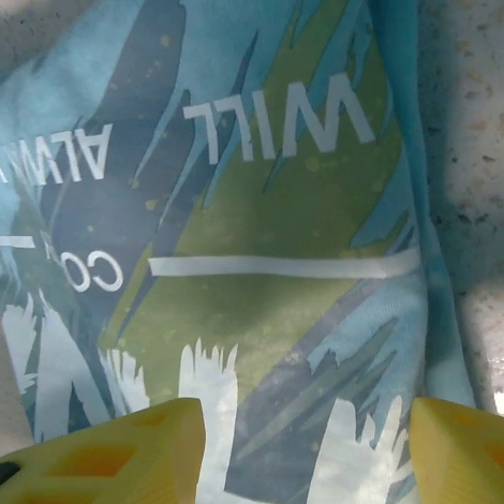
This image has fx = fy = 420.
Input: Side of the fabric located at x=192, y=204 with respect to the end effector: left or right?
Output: left
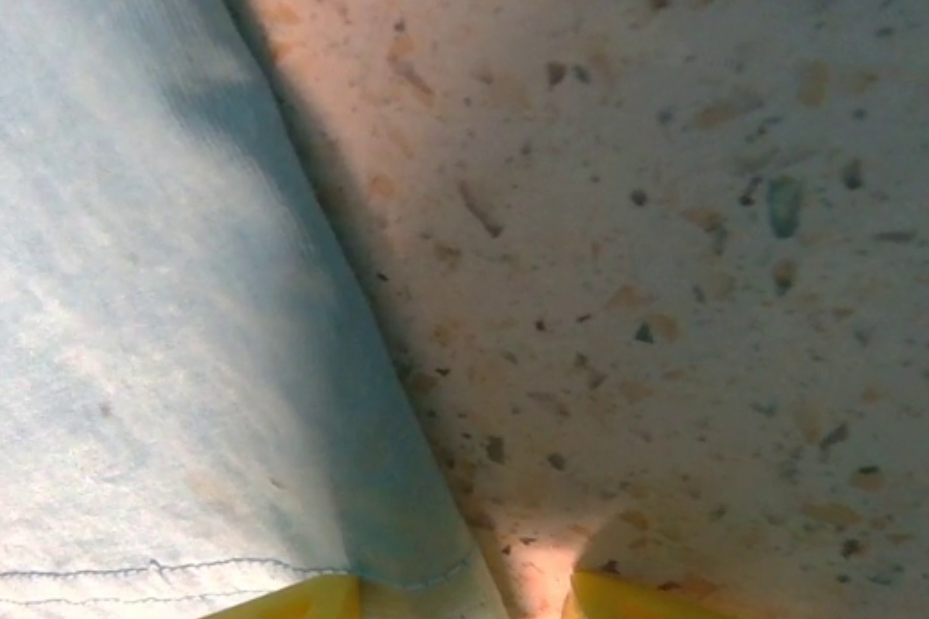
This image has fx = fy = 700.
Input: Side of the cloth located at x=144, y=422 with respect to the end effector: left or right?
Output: left
